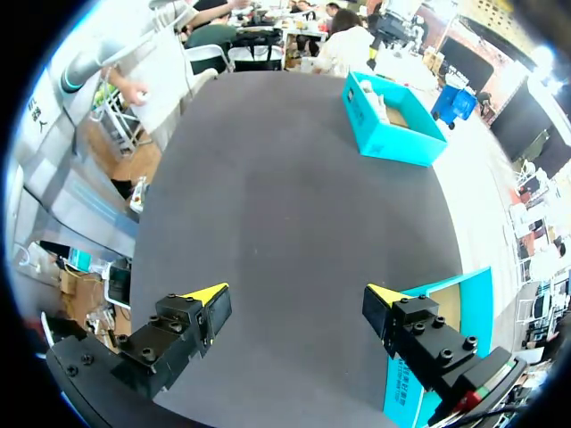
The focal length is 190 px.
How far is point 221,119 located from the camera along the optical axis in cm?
55.2

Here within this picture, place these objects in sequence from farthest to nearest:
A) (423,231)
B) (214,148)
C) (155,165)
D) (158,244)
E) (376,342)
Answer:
(155,165), (214,148), (423,231), (158,244), (376,342)

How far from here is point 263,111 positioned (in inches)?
22.75

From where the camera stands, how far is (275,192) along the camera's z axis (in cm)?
45.8

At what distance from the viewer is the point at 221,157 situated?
0.49 metres

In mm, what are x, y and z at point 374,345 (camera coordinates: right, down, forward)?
(176, 292, 337)

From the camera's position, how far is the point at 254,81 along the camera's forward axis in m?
0.67

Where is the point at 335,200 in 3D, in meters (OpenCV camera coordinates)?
(0.093, -0.048, 0.467)

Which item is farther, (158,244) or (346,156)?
(346,156)

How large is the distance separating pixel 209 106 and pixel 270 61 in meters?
0.94

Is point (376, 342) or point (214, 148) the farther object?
point (214, 148)

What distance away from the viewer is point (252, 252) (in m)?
0.40

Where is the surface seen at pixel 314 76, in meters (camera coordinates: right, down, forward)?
(0.082, -0.715, 0.738)

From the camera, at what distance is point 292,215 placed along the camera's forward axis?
43.9 cm

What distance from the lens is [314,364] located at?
0.31 m

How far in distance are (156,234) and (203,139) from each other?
32.5 cm

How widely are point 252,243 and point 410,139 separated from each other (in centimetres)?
52.8

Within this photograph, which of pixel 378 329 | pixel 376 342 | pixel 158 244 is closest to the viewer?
pixel 378 329

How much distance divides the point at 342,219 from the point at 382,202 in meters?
0.14

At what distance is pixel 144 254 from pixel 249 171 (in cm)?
36.4

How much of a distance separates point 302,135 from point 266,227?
1.036 feet

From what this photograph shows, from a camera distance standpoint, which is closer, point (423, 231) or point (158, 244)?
point (158, 244)

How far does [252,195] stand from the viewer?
44.9cm
